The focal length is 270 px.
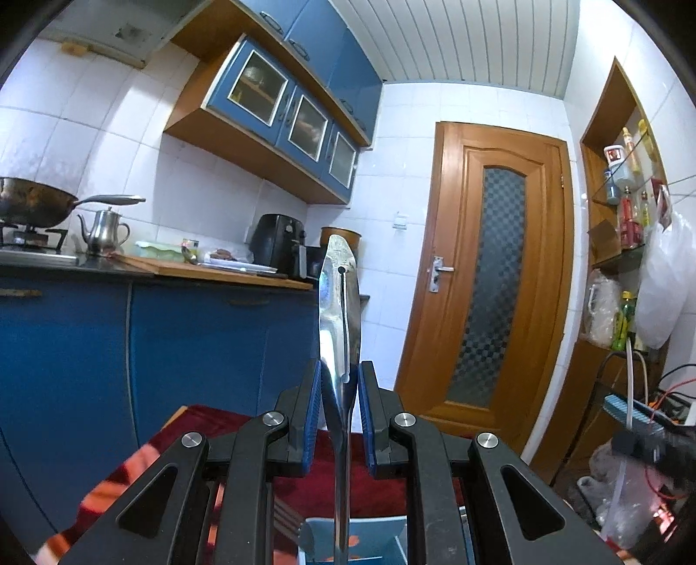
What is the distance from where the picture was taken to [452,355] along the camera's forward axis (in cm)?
127.0

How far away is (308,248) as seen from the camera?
1.41m

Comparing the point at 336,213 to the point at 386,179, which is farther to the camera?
the point at 336,213

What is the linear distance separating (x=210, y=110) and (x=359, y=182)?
1.09m

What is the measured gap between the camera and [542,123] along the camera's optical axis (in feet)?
3.50

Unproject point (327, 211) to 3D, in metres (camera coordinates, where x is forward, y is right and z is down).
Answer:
(1.682, -0.094, -0.557)

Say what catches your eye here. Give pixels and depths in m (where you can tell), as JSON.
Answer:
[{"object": "wooden door", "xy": [492, 283], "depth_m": 1.214}, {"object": "steel utensil handle", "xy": [339, 313], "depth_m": 0.129}, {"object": "light blue utensil caddy", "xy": [383, 539]}]

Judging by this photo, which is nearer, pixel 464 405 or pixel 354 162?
pixel 464 405

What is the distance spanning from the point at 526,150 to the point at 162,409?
199.0cm

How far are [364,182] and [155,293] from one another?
141.5cm

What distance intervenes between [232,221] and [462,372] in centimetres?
139.2

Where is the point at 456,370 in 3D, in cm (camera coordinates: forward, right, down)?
(126.8, 59.3, 37.7)

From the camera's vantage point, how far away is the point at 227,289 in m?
0.68

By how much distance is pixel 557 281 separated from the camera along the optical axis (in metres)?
1.07

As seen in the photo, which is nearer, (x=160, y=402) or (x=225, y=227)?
(x=160, y=402)

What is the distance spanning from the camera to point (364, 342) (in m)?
1.55

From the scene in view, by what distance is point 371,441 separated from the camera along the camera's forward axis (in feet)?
0.25

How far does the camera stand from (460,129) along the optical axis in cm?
126.4
